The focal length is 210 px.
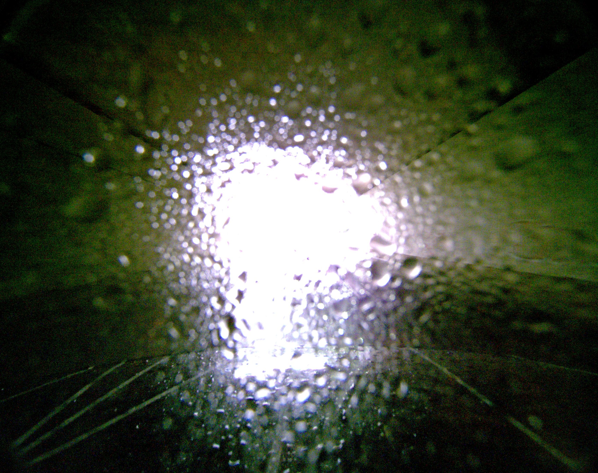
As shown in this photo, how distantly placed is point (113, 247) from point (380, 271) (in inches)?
416

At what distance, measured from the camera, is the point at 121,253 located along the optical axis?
767 centimetres

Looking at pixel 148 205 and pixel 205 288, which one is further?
pixel 148 205

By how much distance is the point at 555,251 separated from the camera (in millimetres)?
6130

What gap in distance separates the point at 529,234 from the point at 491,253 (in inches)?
62.7

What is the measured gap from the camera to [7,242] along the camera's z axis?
185 inches

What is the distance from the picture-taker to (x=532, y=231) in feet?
22.1

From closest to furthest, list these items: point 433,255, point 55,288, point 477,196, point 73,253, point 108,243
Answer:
point 55,288, point 73,253, point 108,243, point 477,196, point 433,255

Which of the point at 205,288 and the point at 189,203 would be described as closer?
the point at 205,288

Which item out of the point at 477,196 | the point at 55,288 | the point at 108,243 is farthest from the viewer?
the point at 477,196

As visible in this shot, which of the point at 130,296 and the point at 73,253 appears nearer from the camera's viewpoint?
the point at 130,296

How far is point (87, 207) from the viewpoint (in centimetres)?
643

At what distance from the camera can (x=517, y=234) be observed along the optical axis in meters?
7.19

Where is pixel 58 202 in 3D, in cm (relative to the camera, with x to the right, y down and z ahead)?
(-652, -98, 566)

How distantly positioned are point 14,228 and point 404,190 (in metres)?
17.7

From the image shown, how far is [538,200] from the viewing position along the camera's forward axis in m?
6.54

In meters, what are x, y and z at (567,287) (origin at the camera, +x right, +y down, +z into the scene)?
(7.10, 1.29, 5.57)

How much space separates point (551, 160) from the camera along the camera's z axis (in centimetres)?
620

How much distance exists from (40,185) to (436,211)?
605 inches

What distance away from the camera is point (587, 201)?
5.42m

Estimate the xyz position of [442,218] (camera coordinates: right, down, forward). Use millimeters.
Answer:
(7499, -1068, 11055)

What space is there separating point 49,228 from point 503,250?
14214 millimetres

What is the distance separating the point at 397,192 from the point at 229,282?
14155mm
